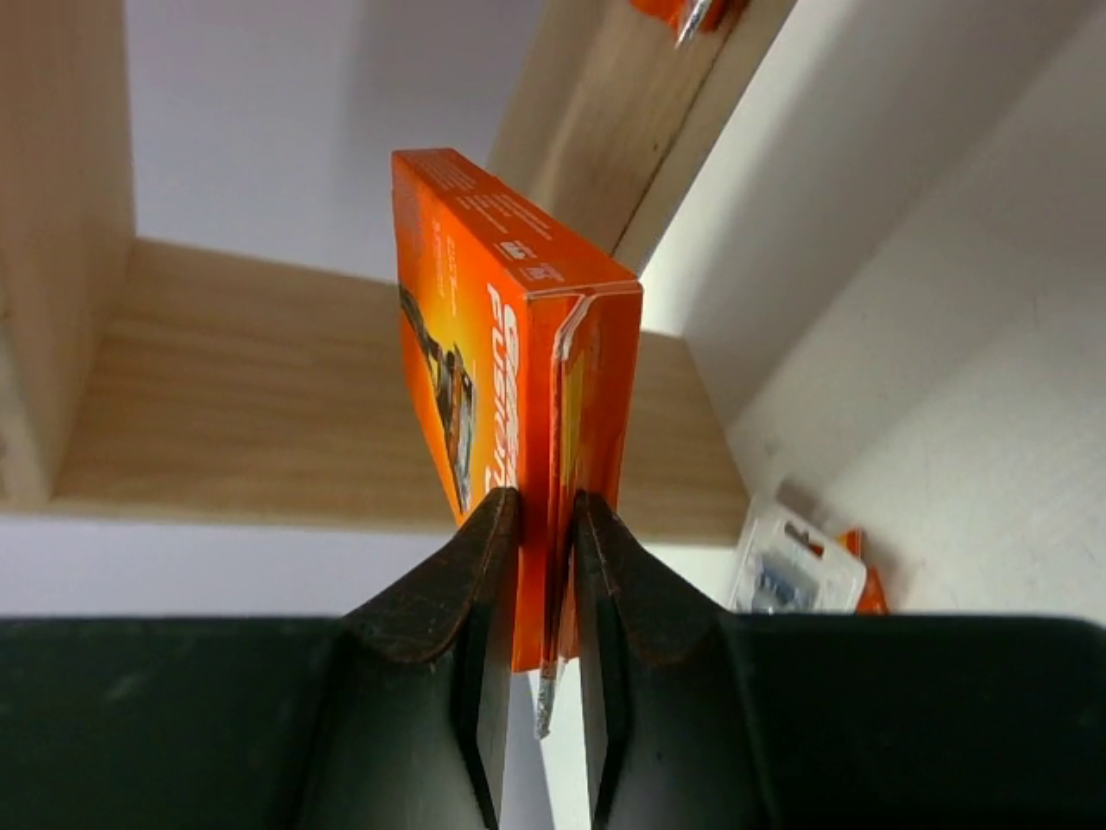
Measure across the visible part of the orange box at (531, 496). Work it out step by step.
Actual size ≈ 12.0 cm
Endpoints: (513, 191), (542, 662)
Size in the image = √((542 - 513)² + (662 - 191)²) = 472 px
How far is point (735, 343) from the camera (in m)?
0.518
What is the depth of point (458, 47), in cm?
48.4
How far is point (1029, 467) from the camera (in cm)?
30.7
